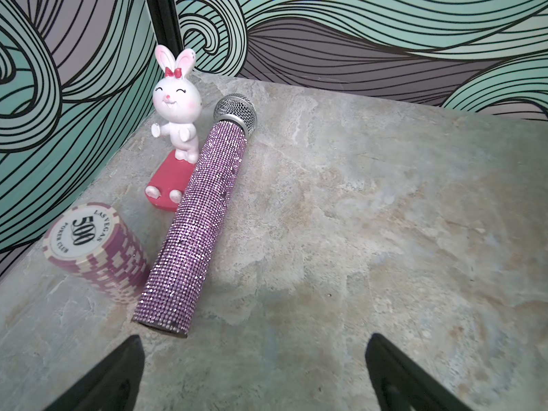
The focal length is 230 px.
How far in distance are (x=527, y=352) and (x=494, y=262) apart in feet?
0.218

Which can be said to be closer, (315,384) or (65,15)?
(315,384)

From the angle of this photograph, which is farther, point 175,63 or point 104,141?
point 104,141

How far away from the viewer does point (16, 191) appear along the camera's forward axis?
8.12 inches

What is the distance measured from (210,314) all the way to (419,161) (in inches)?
11.03

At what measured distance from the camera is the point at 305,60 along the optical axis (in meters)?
0.378

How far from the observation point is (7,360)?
0.456 feet

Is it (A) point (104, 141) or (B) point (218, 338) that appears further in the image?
(A) point (104, 141)

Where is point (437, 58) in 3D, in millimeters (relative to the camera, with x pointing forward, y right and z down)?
(350, 229, -195)

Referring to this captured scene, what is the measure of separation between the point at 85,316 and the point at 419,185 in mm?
331

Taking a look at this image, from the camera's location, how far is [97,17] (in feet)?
0.834

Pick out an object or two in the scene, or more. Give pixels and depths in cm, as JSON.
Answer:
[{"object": "purple rhinestone microphone", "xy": [201, 220], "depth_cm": 17.6}, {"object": "white bunny figurine", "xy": [176, 106], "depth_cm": 21.0}]

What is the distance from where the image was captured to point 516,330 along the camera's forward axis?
18.0 cm

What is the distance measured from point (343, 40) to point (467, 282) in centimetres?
33.0

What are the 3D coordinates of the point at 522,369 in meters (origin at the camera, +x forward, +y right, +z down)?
(0.165, 0.164, 0.102)

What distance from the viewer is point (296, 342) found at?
16.1 centimetres

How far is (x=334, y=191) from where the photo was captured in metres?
0.250

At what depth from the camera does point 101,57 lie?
0.872 feet
